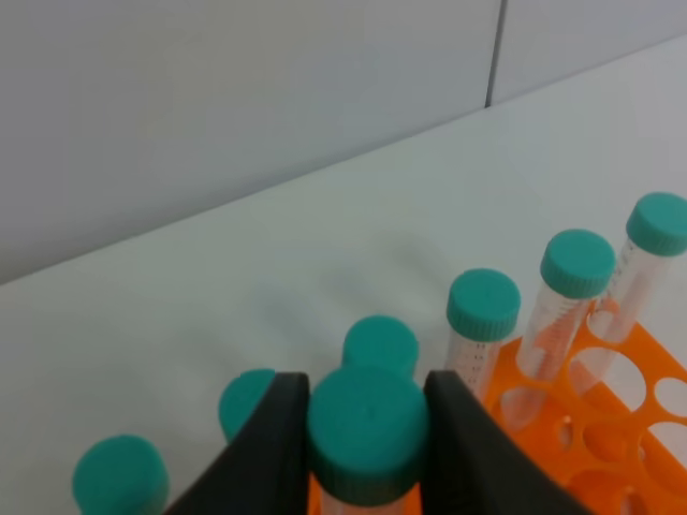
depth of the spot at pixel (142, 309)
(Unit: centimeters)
34.1 cm.
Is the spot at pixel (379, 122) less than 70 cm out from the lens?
Yes.
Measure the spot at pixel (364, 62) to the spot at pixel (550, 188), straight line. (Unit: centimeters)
13.4 cm.
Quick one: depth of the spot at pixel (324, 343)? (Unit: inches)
12.8 in.
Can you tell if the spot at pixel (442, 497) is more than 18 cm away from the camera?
No.
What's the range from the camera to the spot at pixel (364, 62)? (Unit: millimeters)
385 mm.
